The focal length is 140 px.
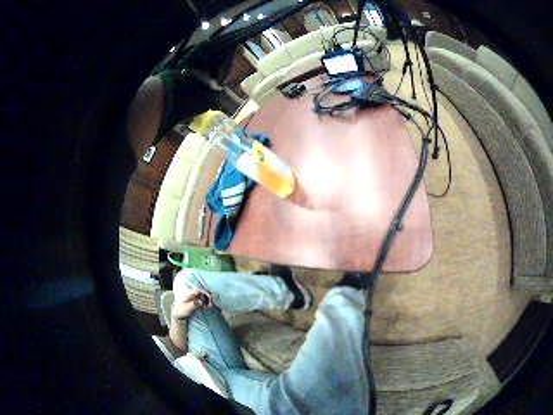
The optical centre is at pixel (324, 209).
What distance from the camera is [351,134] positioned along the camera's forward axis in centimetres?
27.3

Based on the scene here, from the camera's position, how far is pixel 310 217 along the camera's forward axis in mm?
235

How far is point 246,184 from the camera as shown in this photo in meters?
0.321

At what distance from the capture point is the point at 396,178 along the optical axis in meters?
0.202

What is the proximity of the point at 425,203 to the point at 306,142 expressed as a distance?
11.32 inches

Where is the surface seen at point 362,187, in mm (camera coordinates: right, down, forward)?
(60, -34, 220)

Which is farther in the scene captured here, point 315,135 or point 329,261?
point 315,135

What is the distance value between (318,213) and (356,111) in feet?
0.892

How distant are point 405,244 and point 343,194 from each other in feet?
0.403

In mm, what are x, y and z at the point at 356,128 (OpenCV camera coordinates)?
(71, -176, 273)

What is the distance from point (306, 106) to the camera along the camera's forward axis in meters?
0.414

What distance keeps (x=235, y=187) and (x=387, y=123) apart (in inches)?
15.45

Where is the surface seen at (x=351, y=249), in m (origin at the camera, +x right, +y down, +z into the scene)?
(0.039, 0.057, 0.192)

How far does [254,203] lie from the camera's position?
1.018 feet

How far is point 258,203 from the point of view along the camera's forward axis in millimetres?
305

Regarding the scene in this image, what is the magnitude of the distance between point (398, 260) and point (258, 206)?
0.293 meters

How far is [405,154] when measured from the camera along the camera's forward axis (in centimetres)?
20.9

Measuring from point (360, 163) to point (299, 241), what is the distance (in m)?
0.170

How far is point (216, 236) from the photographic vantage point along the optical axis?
0.322 m

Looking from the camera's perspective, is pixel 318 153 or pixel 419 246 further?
pixel 318 153

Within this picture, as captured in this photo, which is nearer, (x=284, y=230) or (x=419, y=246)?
(x=419, y=246)
